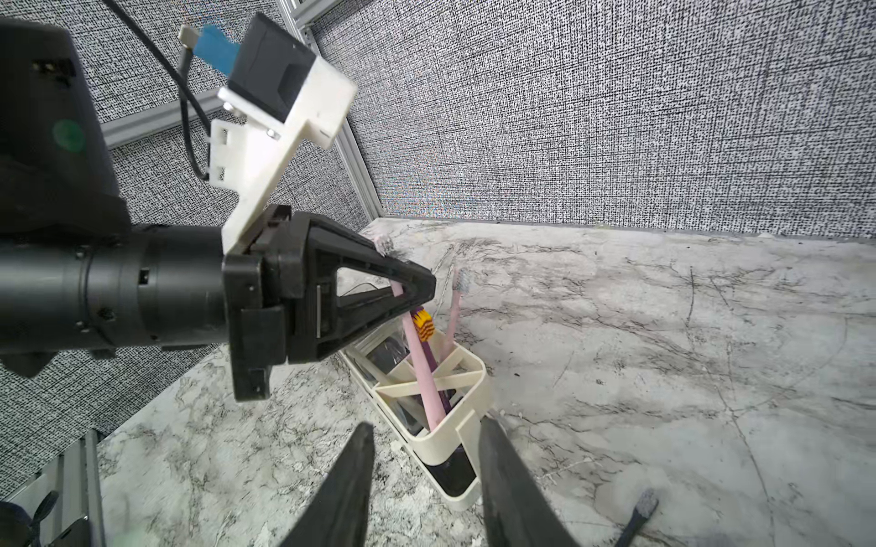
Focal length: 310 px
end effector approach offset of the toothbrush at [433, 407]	0.090 m
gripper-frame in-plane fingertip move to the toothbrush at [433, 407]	0.004 m to the right / 0.093 m down
